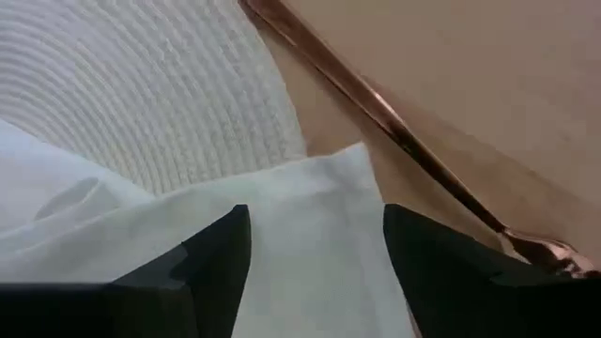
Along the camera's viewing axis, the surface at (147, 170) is 148 millimetres out.
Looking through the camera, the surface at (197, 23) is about 129 millimetres away.
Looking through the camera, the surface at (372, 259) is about 123 millimetres away.
